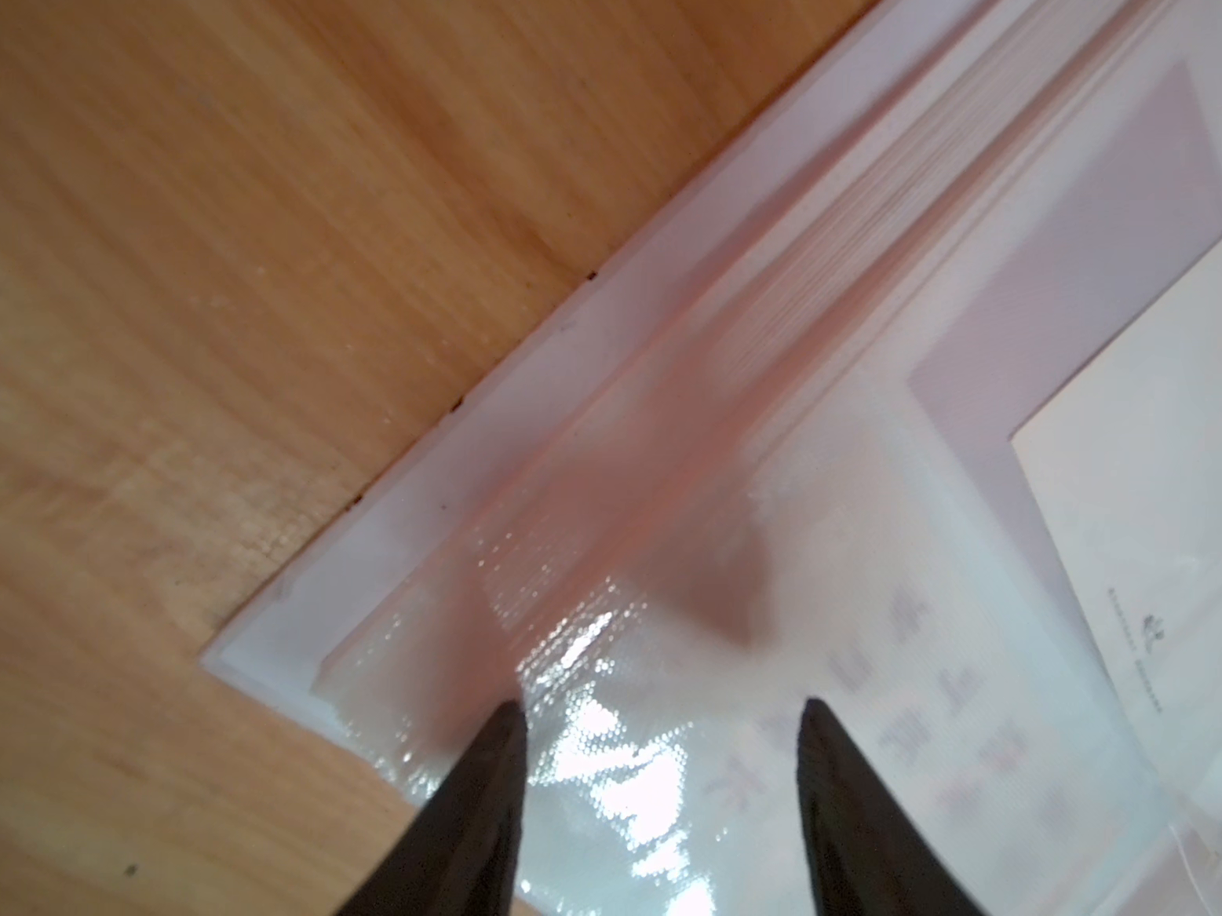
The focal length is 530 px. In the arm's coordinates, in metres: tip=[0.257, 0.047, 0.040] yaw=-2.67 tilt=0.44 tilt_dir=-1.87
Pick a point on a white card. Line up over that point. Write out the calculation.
White card: at (1172, 459)
Going straight down, the gripper lands at: (629, 676)
Offset right in the image ≈ 0.139 m
Offset up in the image ≈ 0.038 m
Image right, in the arm's axes = (cos(yaw), sin(yaw)) = (cos(-2.67), sin(-2.67)) = (-0.891, -0.454)
Image up, in the arm's axes = (-sin(yaw), cos(yaw)) = (0.454, -0.891)
Move = offset right × image right + offset up × image up = 0.139 × (-0.891, -0.454) + 0.038 × (0.454, -0.891) = (-0.107, -0.097) m
New position = tip + move = (0.257, 0.047) + (-0.107, -0.097) = (0.150, -0.050) m
Length of the move = √((-0.107)² + (-0.097)²) = 0.144 m
Lined up before moving (within 0.02 m)? 0.144 ≥ 0.02, so no
